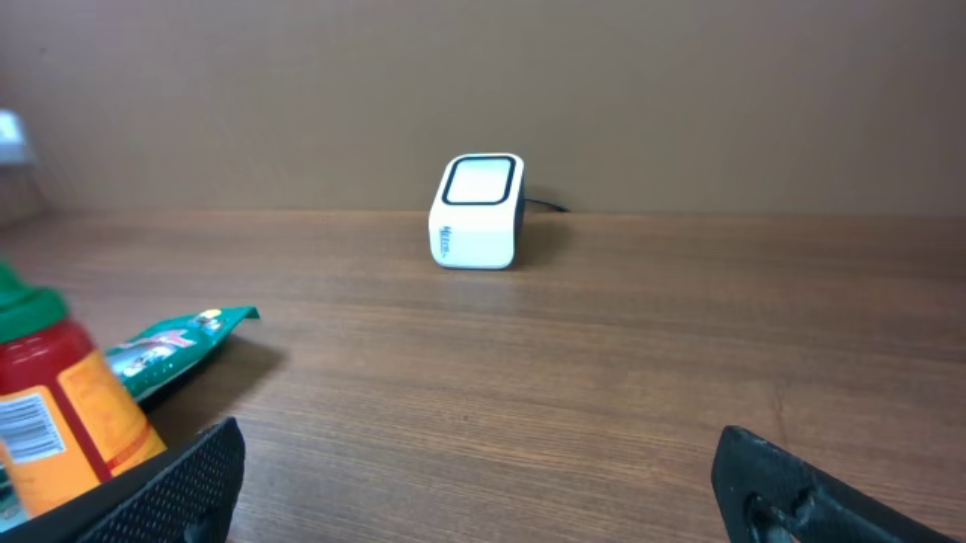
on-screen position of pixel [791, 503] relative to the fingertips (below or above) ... Below.
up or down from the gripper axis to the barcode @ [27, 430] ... Down.
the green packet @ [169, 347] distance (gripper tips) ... 36 centimetres.
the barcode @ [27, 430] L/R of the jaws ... Left.
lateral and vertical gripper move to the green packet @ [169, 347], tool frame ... Left by 24 centimetres, down by 14 centimetres.
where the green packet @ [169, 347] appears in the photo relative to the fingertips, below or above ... Above.
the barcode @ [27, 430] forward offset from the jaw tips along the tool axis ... 10 centimetres.
